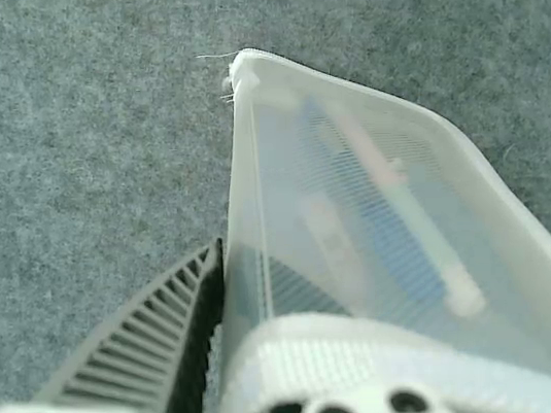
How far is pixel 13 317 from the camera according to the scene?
9.56 inches

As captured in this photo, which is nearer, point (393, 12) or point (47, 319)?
point (47, 319)

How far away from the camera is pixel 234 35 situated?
275mm

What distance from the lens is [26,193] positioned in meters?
0.247

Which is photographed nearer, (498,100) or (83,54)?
(83,54)

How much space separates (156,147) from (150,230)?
46mm

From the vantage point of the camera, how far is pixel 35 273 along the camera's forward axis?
245mm

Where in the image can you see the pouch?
[379, 221]

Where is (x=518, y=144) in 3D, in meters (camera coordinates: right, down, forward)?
(0.154, -0.039, 0.295)

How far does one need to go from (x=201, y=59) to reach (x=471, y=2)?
177 millimetres

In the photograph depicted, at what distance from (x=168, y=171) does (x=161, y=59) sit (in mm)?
65

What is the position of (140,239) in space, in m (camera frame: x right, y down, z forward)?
(-0.074, 0.018, 0.254)

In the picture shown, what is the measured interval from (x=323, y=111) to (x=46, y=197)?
0.160m

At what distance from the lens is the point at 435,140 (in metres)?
0.284

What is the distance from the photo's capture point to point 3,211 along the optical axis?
9.66 inches

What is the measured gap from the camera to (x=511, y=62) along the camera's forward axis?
11.78 inches

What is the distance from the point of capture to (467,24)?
29.7cm
